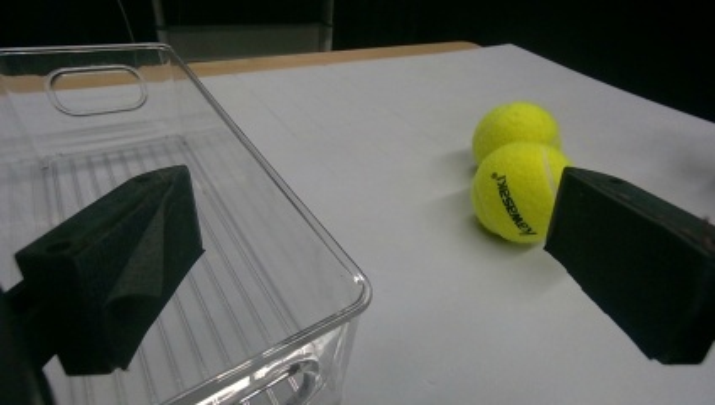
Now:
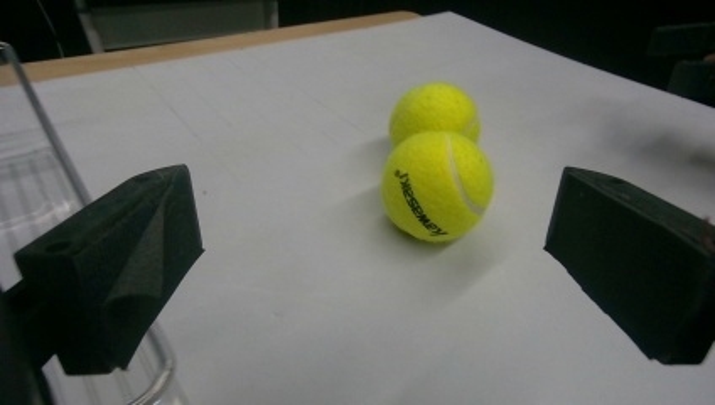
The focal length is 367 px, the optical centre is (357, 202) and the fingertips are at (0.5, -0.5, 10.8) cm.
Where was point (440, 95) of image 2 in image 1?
[528, 112]
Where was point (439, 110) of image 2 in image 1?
[526, 125]
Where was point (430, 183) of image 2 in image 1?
[527, 185]
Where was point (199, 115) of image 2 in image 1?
[294, 118]
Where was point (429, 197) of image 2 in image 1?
[525, 198]
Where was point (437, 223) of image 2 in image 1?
[529, 223]
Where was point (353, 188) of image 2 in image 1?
[438, 191]
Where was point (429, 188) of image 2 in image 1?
[525, 189]
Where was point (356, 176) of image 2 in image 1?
[440, 181]
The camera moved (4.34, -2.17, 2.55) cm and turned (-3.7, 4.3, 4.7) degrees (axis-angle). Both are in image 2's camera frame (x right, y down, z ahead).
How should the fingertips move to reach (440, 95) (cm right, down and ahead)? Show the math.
Same point in image 1: (528, 112)
Lens distortion: small
With the camera's turn undone = (528, 112) rotated by (3.7, -4.3, -4.7) degrees = (490, 77)
Disparity in x = 490 - 440 = 50 px
Pixels from centre = 490 - 357 = 133 px
Depth = (focal length * move right - pixels from centre * move ahead) / disparity = (367 * 4.34 - 133 * 2.55) / 50 = (1592.78 - 339.15) / 50 = 1253.63 / 50 = 25.1 cm
Right of the camera = (x - centre x) * depth / focal length = (440 - 357) * 25.1 / 367 = 5.7 cm
Down from the camera = (y - centre y) * depth / focal length = (95 - 202) * 25.1 / 367 = -7.3 cm
Offset = (right, down, depth) - fingertips = (5.7, -7.3, 25.1) - (0.5, -0.5, 10.8) = (5.2, -6.8, 14.3) cm
Between the fingers? no
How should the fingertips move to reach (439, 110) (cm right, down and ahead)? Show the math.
Same point in image 1: (526, 125)
Lens distortion: small
With the camera's turn undone = (526, 125) rotated by (3.7, -4.3, -4.7) degrees = (489, 90)
Disparity in x = 489 - 439 = 50 px
Pixels from centre = 489 - 357 = 132 px
Depth = (focal length * move right - pixels from centre * move ahead) / disparity = (367 * 4.34 - 132 * 2.55) / 50 = (1592.78 - 336.6) / 50 = 1256.18 / 50 = 25.1 cm
Right of the camera = (x - centre x) * depth / focal length = (439 - 357) * 25.1 / 367 = 5.6 cm
Down from the camera = (y - centre y) * depth / focal length = (110 - 202) * 25.1 / 367 = -6.3 cm
Offset = (right, down, depth) - fingertips = (5.6, -6.3, 25.1) - (0.5, -0.5, 10.8) = (5.1, -5.8, 14.3) cm
Between the fingers? no
